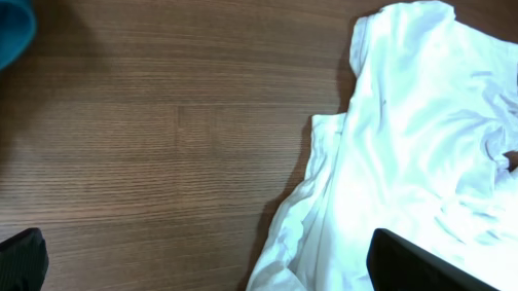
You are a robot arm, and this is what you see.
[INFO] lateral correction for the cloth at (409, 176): right
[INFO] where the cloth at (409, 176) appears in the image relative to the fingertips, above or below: above
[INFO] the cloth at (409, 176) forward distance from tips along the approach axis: 25.7 centimeters
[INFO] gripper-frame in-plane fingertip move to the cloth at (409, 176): right by 23.6 centimeters and down by 15.2 centimeters
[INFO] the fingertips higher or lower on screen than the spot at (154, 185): lower
